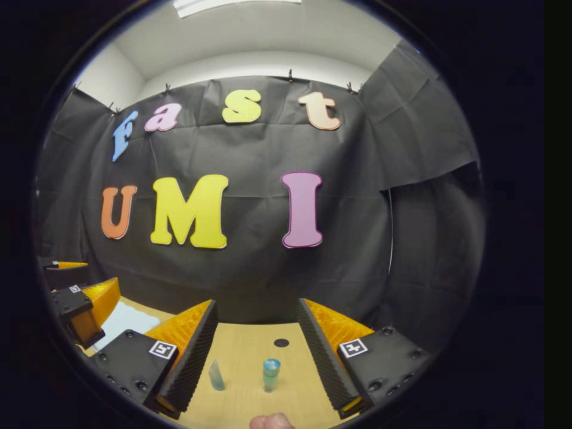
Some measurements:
Q: What's the z-distance of the point at (245, 326) from the camera?
A: 0.685 meters.
Q: Estimate the camera's range to the point at (230, 120).
A: 0.809 meters.
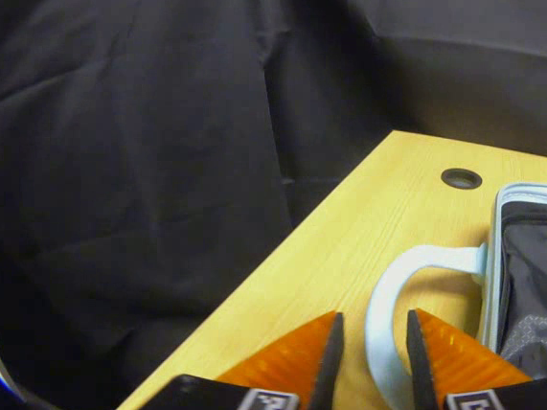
Q: What's the z-distance of the point at (272, 140) from the camera?
A: 0.538 meters.
Q: Estimate the camera's range to the point at (335, 330).
A: 0.125 meters.
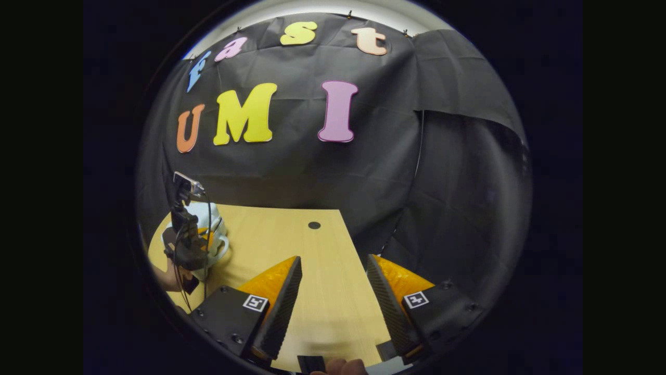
Q: What's the z-distance of the point at (232, 200) from the camera?
A: 0.828 meters.
Q: Estimate the camera's range to the point at (433, 140).
A: 0.707 meters.
